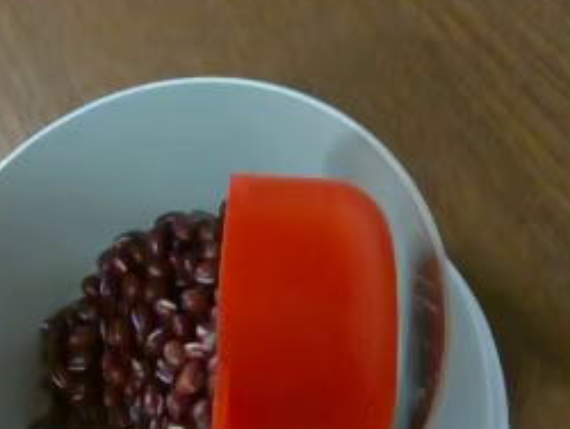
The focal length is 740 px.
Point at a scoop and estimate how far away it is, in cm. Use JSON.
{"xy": [308, 268], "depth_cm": 11.3}
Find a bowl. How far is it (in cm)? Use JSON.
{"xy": [135, 156], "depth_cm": 19.0}
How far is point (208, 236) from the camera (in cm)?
19.9
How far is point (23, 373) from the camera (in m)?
0.197
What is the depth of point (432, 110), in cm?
25.4
